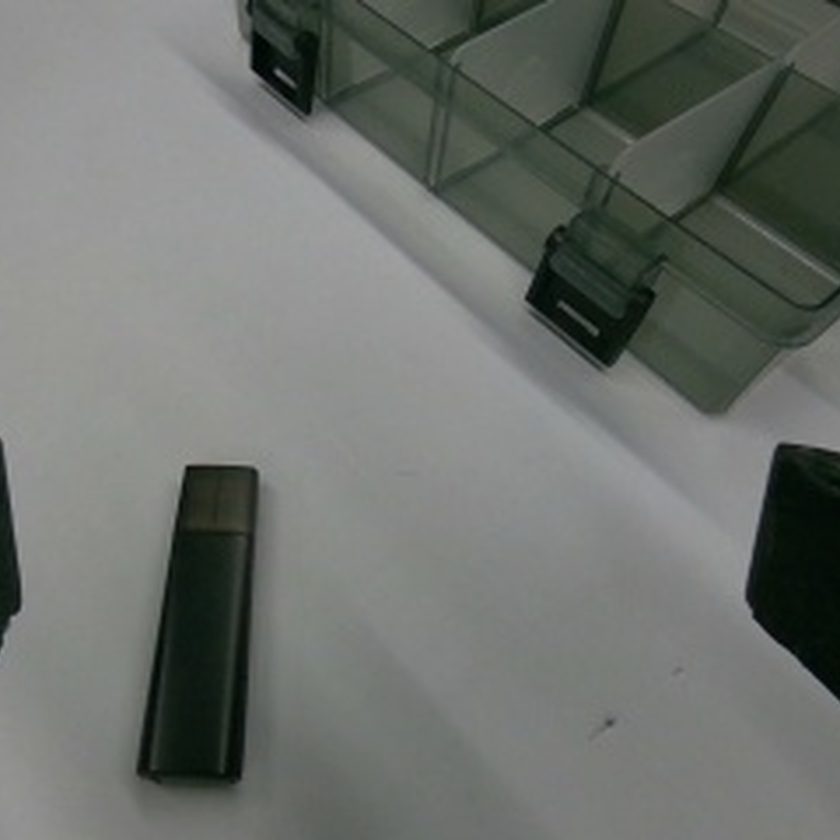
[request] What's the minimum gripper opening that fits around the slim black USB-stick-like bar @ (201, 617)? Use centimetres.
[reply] 1.6 centimetres or so.
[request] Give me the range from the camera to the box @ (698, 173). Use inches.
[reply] 7.6 inches from the camera.
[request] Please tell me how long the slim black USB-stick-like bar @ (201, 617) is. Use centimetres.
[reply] around 6.0 centimetres
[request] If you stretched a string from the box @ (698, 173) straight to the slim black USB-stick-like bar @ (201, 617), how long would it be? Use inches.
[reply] Just about 6.4 inches.
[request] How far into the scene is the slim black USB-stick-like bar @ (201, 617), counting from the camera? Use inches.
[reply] Its depth is about 5.6 inches.
